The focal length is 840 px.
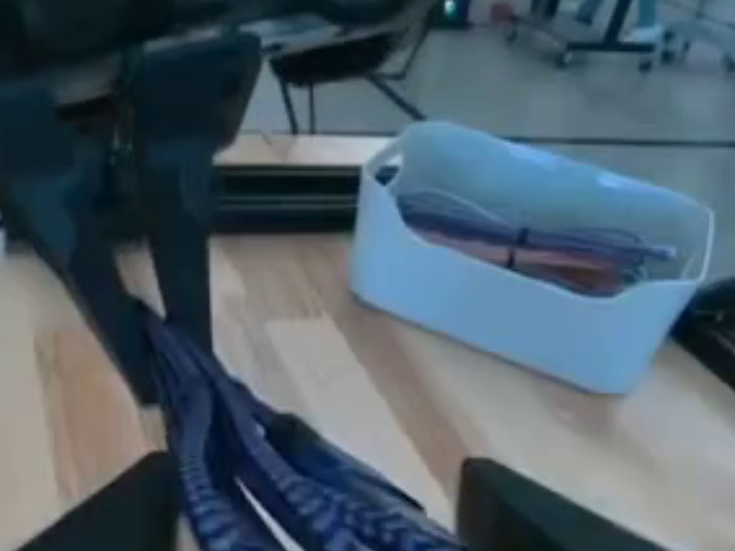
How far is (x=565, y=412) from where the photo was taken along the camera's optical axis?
18.97 inches

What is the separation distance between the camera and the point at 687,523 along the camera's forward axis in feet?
1.381

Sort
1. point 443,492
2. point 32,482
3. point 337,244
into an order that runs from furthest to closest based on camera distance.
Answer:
1. point 337,244
2. point 443,492
3. point 32,482

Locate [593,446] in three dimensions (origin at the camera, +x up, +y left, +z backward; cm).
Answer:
(-9.0, -11.7, -45.9)

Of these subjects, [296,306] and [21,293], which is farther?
[296,306]

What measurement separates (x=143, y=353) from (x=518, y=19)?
217.74 inches

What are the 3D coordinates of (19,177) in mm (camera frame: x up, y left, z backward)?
(22, 77, -180)

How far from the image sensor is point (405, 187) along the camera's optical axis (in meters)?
0.589

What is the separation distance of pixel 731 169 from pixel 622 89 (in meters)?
0.935

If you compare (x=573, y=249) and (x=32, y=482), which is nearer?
(x=32, y=482)

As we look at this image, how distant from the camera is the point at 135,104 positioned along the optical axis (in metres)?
0.188

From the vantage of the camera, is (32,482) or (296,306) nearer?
(32,482)

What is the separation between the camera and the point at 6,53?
18.7 centimetres

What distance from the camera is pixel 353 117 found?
11.723 feet

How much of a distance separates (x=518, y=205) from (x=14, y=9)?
457 mm

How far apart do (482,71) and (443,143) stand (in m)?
4.082

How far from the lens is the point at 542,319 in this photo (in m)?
0.492

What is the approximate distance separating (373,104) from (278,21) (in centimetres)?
359.7

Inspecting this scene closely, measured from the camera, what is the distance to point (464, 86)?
4.244 m

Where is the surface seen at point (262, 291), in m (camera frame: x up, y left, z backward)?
(-0.010, 0.066, -0.523)

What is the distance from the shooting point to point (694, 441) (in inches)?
19.09

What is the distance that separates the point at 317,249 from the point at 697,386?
9.90 inches

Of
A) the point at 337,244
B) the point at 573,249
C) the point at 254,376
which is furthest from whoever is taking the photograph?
the point at 337,244
